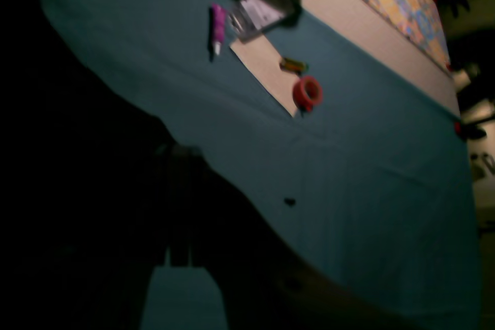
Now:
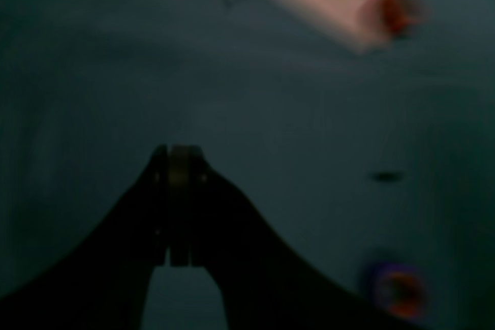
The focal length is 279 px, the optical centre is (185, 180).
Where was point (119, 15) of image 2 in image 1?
[120, 43]
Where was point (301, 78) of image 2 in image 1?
[247, 121]
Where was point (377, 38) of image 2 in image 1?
[296, 104]
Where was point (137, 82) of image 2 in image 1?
[130, 99]
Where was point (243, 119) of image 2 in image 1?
[207, 143]
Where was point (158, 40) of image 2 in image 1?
[149, 70]
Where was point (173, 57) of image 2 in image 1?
[159, 86]
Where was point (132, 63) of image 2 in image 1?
[128, 84]
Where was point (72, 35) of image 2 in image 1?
[81, 50]
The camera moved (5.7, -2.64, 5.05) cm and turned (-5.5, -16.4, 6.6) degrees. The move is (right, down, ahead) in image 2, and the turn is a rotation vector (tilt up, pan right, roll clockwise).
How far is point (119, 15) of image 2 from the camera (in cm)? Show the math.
Same point in image 1: (120, 43)
Lens distortion: small
Without the rotation = (120, 43) rotated by (5.5, 16.4, -6.6) degrees = (183, 17)
Parallax in x = 183 − 119 = 64 px
Pixels from centre = 183 − 185 = -2 px
Depth = (focal length × move right − pixels from centre × move ahead) ÷ parallax = (279 × 5.7 − (-2) × 5.05) ÷ 64 = (1590.3 − (-10.1)) ÷ 64 = 1600.4 ÷ 64 = 25.0 cm
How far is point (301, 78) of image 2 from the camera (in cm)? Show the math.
Same point in image 1: (247, 121)
Lens distortion: small
Without the rotation = (247, 121) rotated by (5.5, 16.4, -6.6) degrees = (332, 71)
Parallax in x = 332 − 301 = 31 px
Pixels from centre = 332 − 185 = 147 px
Depth = (focal length × move right − pixels from centre × move ahead) ÷ parallax = (279 × 5.7 − 147 × 5.05) ÷ 31 = (1590.3 − 742.35) ÷ 31 = 847.95 ÷ 31 = 27.4 cm
